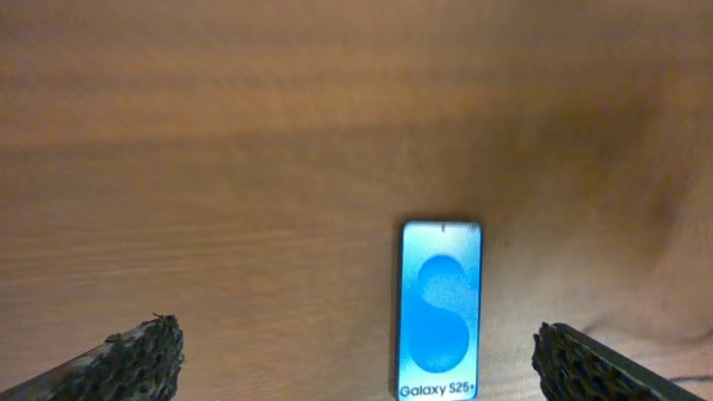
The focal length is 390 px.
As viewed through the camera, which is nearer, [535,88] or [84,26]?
[84,26]

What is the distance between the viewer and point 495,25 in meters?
0.37

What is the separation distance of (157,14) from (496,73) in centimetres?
29.6

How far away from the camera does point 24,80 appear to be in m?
0.29

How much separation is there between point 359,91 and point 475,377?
0.902 feet

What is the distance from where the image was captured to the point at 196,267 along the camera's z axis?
0.31m

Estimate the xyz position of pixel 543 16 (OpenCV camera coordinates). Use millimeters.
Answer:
(185, -182, 377)

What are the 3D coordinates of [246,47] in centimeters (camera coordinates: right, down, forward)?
(-9.0, -12.6, 32.0)

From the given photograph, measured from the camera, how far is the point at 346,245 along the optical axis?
1.092 feet

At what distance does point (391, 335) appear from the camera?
339mm

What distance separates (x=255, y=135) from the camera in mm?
320

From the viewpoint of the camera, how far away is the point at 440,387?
0.34 meters

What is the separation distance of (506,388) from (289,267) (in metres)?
0.23

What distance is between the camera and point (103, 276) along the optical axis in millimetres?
296

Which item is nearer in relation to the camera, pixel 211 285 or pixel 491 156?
pixel 211 285

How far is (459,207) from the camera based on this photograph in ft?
1.16

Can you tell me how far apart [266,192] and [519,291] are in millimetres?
251

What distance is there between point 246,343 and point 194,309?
0.160 ft

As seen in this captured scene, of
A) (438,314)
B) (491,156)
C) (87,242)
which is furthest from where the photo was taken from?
(491,156)

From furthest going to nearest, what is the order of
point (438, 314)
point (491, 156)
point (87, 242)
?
point (491, 156) > point (438, 314) > point (87, 242)

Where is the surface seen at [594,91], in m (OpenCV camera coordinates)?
(0.242, -0.111, 0.386)

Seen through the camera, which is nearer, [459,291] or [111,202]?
[111,202]

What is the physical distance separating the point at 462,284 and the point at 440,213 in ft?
0.22
